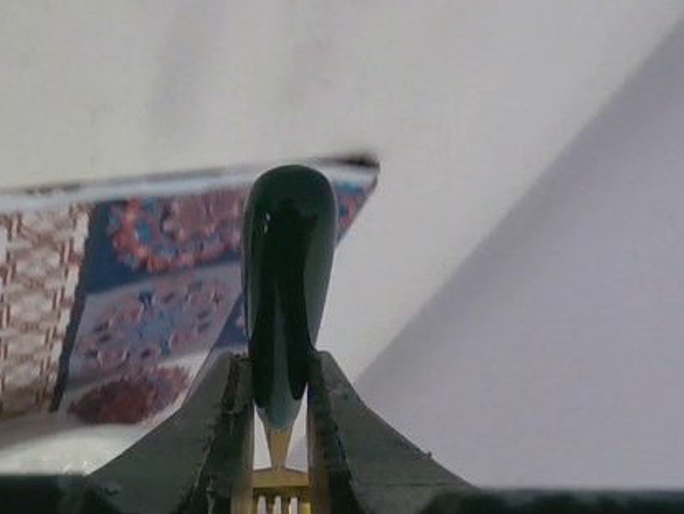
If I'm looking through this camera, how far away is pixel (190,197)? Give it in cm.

33.1 cm.

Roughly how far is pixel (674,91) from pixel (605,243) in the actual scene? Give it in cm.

12.5 cm.

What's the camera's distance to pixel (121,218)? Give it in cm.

31.6 cm.

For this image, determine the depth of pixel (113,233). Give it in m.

0.321 m.

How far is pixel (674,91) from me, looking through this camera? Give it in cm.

49.2 cm.

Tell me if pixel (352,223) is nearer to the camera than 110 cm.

Yep.

